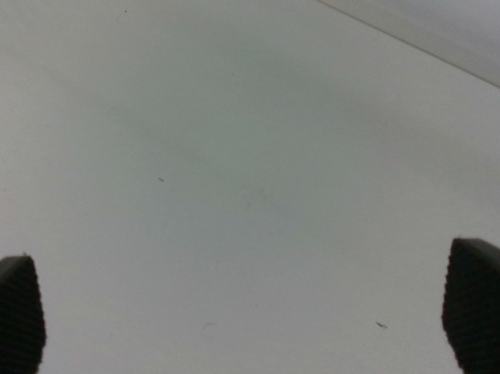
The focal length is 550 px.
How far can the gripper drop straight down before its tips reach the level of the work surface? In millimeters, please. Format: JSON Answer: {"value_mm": 368}
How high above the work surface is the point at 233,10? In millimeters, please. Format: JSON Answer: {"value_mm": 0}
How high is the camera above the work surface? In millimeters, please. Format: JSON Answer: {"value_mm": 487}
